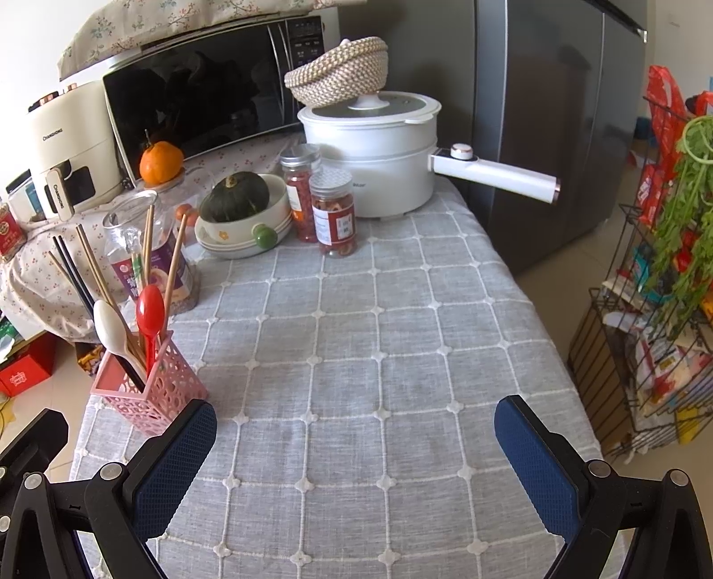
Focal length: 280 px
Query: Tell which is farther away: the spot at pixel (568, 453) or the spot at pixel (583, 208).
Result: the spot at pixel (583, 208)
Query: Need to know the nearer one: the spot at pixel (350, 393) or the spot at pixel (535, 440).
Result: the spot at pixel (535, 440)
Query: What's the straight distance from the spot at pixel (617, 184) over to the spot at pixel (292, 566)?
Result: 151.5 centimeters
